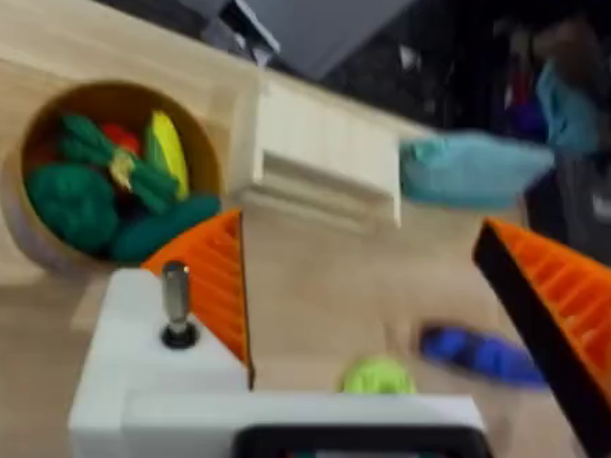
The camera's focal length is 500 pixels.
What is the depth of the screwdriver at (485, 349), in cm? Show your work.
Physical size: about 5.5 cm
Opposite edges: (477, 377), (491, 332)
Size in pixels = sqrt((491 - 477)^2 + (377 - 332)^2) = 47 px
Distance from the camera = focal length * physical size / size in pixels = 500 * 5.5 / 47 = 58.5 cm
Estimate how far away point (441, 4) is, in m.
2.24
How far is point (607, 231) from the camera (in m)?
0.74
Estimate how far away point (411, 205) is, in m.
0.62
